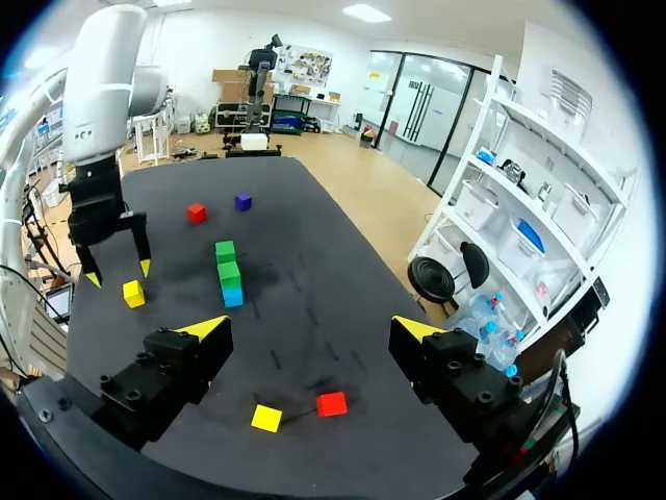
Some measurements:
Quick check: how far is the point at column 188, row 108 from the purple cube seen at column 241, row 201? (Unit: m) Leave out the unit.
3.41

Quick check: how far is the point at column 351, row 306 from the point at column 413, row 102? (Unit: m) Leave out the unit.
3.71

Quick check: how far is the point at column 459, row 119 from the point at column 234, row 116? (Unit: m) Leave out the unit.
3.08

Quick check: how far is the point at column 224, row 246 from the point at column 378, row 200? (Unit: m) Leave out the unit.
2.16

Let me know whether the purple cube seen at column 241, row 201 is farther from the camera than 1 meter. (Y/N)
N.

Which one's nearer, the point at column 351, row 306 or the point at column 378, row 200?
point at column 351, row 306

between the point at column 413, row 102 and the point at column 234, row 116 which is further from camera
point at column 413, row 102

